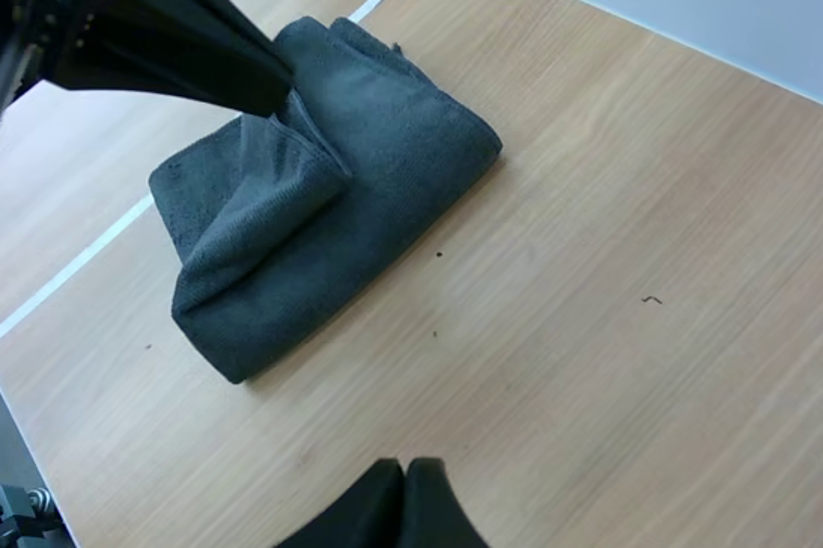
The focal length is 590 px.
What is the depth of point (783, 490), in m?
0.243
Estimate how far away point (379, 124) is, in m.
0.334
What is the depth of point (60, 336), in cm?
37.7
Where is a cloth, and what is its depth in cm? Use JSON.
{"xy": [286, 210], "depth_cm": 31.1}
